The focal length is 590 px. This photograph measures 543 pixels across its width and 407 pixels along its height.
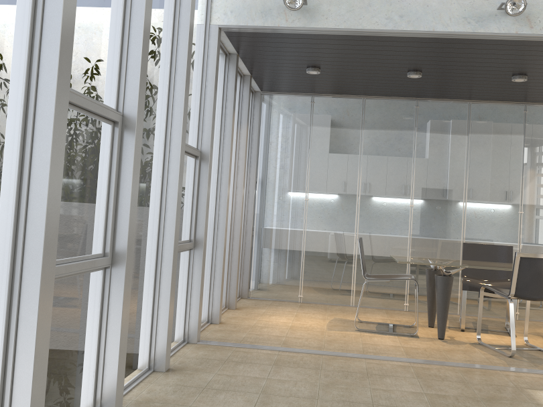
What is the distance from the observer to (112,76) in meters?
3.13

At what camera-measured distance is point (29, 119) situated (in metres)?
2.30

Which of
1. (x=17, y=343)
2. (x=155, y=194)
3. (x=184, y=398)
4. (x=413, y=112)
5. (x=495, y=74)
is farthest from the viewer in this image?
(x=413, y=112)

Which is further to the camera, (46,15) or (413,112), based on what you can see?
(413,112)

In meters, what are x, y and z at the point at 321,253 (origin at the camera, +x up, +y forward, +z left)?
(-0.63, 7.63, -0.64)

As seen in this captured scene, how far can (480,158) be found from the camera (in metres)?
7.45

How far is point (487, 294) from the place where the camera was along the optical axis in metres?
5.77

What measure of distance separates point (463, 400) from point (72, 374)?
2.44 meters

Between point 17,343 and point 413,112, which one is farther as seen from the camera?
point 413,112

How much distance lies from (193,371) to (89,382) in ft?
3.73

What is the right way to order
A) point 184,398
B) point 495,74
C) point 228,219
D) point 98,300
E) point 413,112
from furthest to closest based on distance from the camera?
point 413,112 > point 228,219 > point 495,74 > point 184,398 > point 98,300

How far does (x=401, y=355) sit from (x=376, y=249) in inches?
103

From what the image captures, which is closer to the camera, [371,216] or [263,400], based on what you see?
[263,400]

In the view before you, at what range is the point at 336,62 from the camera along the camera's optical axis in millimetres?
5990

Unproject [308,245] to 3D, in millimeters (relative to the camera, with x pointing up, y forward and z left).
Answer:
(-531, 7635, -468)

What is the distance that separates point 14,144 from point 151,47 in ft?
5.48

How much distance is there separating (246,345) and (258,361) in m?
0.46

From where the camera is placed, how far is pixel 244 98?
685cm

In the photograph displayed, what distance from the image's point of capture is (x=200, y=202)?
16.5ft

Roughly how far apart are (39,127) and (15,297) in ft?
2.16

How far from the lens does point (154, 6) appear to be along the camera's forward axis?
3.71m

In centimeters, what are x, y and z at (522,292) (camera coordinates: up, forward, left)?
(-79, 525, -221)

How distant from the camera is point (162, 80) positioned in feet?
13.0
